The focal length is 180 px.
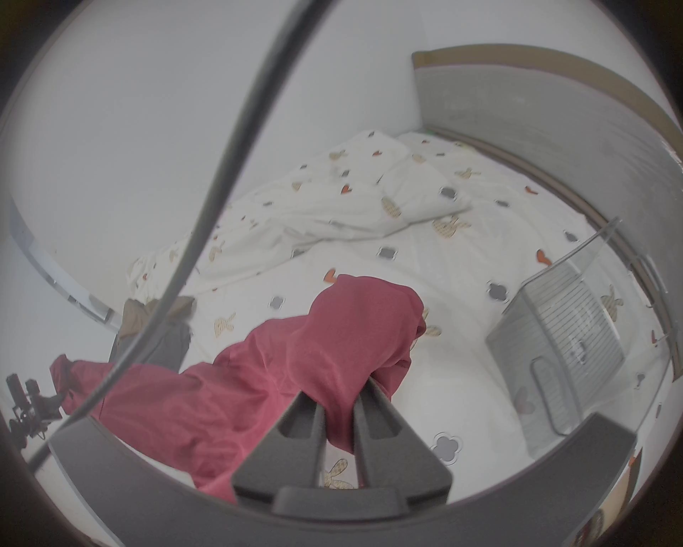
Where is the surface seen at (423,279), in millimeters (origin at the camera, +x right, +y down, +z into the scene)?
(157, 11, 332)

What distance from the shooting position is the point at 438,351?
0.251 meters

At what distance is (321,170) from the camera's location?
0.677m

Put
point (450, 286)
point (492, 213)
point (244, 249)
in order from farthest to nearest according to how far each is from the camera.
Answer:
point (244, 249) > point (492, 213) > point (450, 286)

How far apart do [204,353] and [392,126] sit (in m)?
1.231

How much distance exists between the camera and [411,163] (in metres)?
0.467

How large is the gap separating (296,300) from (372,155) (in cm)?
57.7

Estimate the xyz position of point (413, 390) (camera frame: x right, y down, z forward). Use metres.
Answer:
(0.107, 0.172, 0.232)

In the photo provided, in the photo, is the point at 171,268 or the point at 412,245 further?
the point at 171,268

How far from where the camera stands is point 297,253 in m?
0.497

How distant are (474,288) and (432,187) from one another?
10.07 inches

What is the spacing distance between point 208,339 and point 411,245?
58.1cm

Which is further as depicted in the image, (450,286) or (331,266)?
(331,266)

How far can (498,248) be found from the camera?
307 millimetres

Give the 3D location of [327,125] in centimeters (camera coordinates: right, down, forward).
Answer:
(-6.3, -69.3, 72.0)

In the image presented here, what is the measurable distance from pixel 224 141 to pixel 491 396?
116.7 centimetres

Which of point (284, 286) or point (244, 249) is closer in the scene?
point (284, 286)

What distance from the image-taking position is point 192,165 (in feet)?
2.168

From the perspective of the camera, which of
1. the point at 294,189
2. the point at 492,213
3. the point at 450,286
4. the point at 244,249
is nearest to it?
the point at 450,286

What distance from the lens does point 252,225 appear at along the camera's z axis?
519mm

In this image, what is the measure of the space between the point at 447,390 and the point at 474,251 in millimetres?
266

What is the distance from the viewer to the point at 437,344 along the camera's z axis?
0.257 meters

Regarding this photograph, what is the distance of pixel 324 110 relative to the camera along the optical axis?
66.9 cm
